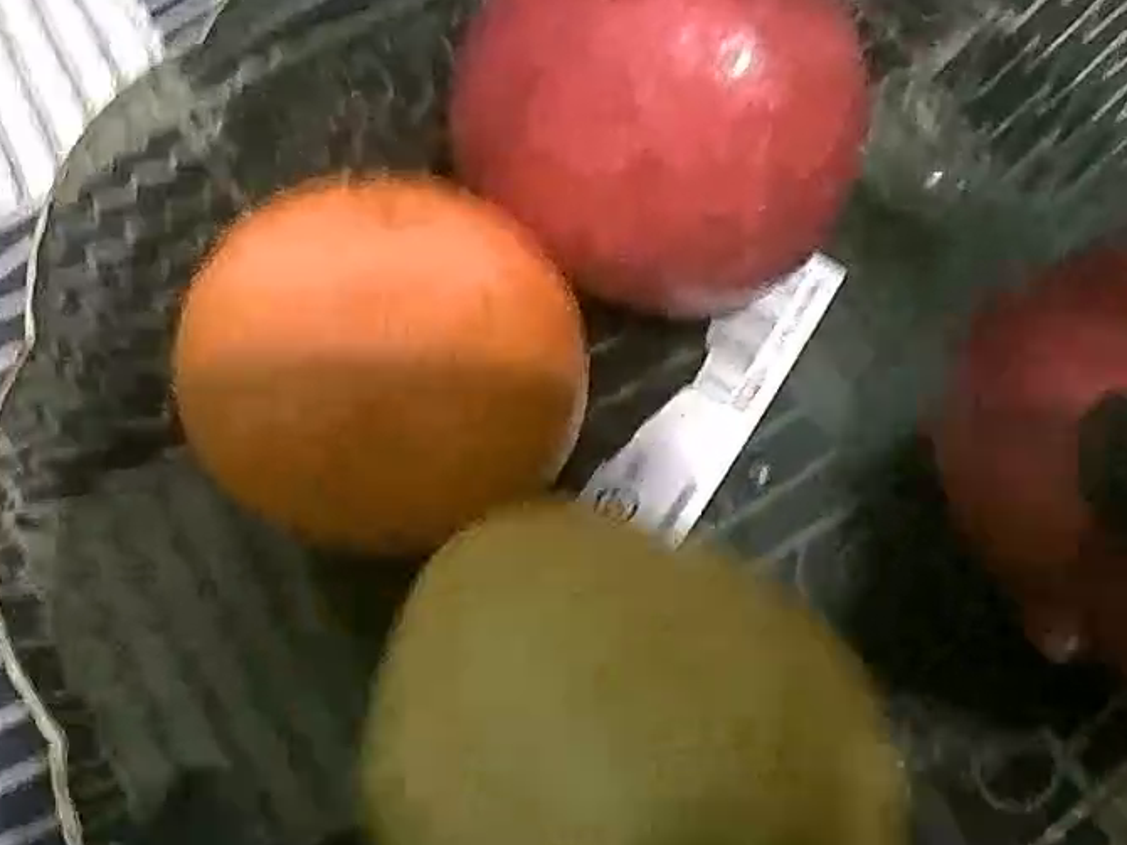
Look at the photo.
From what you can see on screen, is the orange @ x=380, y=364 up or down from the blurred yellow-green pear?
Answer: up
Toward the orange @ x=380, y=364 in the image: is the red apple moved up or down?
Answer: down
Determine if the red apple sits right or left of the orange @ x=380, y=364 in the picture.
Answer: right
